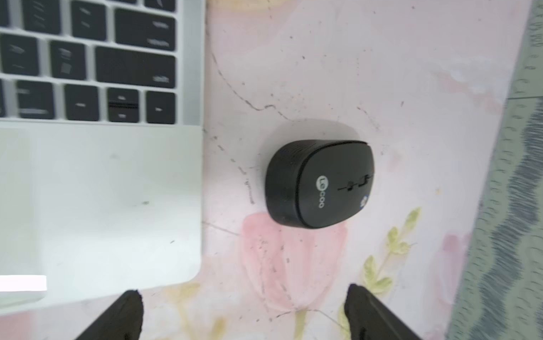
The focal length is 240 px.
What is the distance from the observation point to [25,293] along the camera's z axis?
4.46 inches

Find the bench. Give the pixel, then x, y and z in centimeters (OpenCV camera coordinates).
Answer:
(366, 47), at (7.6, -9.2, 20.3)

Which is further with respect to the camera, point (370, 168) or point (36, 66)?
point (370, 168)

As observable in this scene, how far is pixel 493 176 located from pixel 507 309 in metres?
0.165

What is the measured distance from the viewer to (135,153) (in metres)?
0.129

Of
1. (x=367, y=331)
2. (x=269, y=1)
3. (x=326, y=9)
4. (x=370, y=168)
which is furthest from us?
(x=370, y=168)

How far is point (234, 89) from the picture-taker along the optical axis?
158 millimetres

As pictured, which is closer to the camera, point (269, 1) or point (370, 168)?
point (269, 1)

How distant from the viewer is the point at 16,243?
0.108m

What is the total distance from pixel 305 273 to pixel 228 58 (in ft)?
0.566

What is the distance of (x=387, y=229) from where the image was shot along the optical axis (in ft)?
0.829

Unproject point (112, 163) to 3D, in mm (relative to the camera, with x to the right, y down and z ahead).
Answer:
(-90, -3, 125)

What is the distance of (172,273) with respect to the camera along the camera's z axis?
0.149 m

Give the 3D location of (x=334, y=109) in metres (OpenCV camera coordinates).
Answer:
(0.049, -0.045, 0.198)

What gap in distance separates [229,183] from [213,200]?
0.051 feet

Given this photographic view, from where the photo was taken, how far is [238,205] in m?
0.174

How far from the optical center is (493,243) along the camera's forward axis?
15.01 inches

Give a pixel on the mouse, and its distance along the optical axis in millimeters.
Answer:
(320,183), 167 millimeters

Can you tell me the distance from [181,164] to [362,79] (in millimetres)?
159
